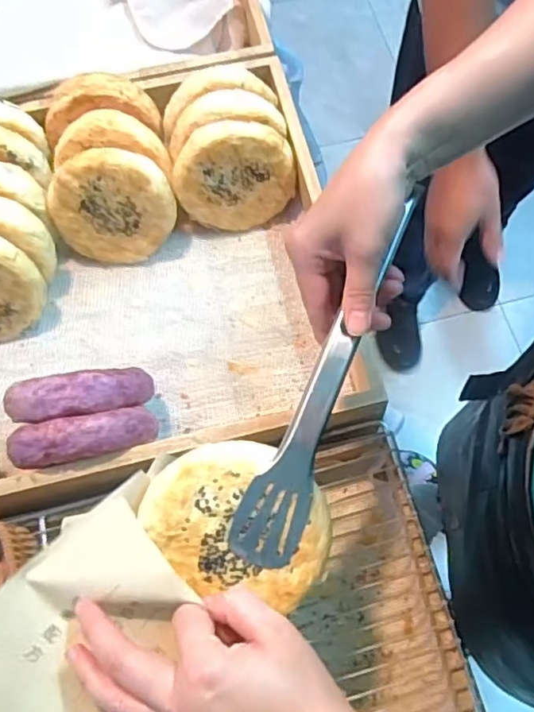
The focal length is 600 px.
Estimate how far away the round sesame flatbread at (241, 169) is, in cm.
60.4
